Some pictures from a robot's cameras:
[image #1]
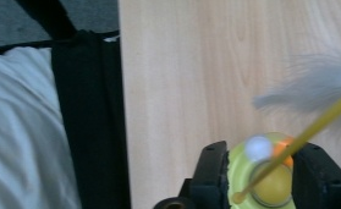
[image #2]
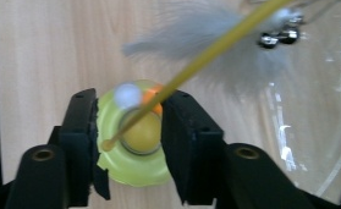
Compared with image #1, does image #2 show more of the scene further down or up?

down

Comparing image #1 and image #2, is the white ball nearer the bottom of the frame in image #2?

no

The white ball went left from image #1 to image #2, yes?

yes

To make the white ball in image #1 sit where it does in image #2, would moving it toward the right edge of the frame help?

no

